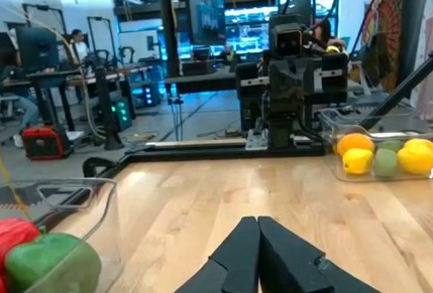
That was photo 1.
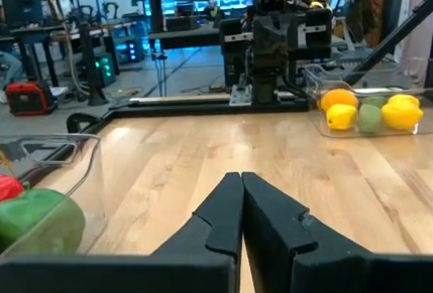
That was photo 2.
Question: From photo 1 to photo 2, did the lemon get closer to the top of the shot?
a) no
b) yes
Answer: b)

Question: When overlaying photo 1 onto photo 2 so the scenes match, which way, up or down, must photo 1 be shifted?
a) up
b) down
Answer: a)

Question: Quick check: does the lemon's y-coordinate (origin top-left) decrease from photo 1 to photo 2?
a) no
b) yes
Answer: b)

